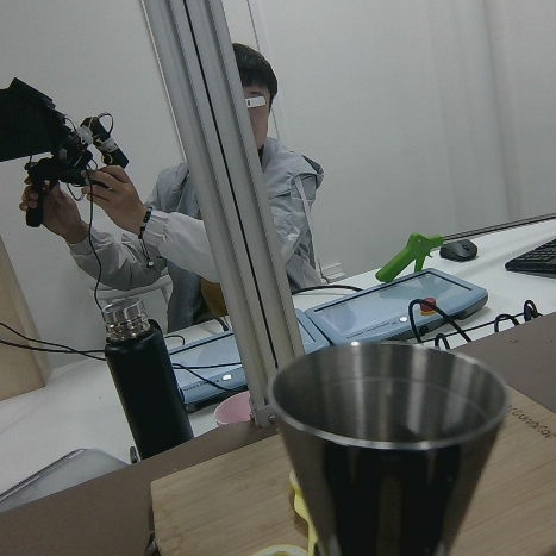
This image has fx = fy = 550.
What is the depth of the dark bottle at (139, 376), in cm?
63.5
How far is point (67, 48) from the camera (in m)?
2.12
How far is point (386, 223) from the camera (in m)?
2.74
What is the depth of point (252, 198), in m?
0.51
